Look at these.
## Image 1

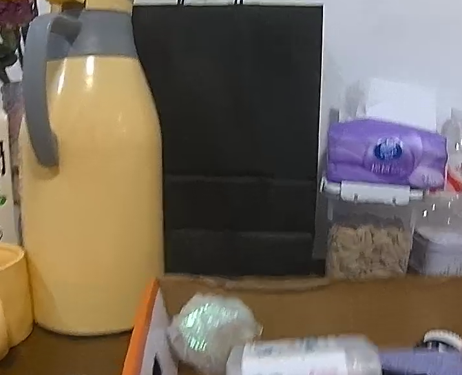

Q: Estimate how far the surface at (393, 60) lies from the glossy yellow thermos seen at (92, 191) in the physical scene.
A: 44.8 cm.
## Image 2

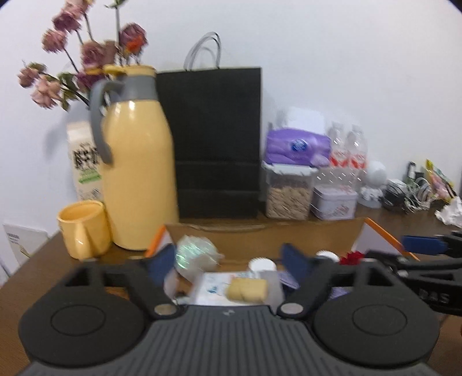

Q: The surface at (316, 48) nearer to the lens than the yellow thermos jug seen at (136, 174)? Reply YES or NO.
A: NO.
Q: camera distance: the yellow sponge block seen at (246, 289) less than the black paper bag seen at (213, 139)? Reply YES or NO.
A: YES.
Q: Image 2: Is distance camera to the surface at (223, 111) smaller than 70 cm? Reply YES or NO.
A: YES.
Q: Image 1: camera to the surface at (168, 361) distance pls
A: 32.5 cm.
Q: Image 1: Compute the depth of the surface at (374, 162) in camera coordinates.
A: 51.2 cm.
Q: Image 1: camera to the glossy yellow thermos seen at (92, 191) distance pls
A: 39.6 cm.
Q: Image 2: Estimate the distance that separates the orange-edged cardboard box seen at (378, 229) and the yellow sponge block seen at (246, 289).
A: 24.4 cm.
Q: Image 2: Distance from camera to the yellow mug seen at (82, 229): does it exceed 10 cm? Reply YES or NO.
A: YES.
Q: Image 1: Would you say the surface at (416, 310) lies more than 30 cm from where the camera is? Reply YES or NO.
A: YES.
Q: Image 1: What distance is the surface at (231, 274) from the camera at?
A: 55.3 cm.
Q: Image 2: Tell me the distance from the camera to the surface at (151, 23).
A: 42.6 cm.
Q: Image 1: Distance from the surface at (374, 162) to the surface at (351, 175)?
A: 3.0 cm.
